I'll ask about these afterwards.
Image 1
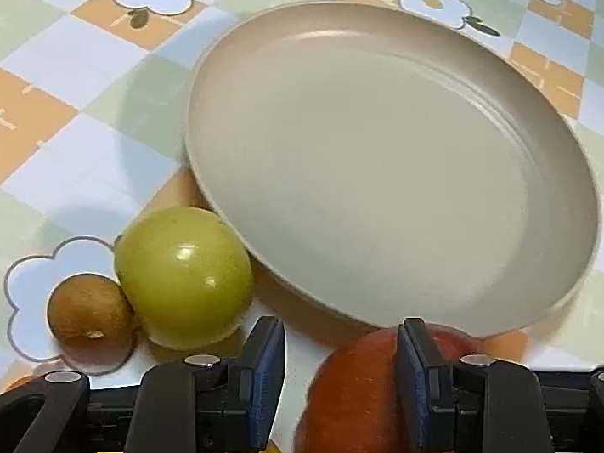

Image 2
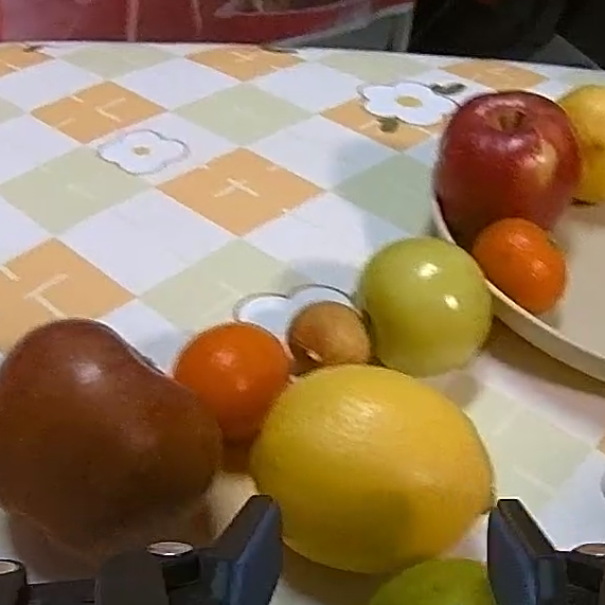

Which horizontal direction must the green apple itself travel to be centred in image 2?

Left

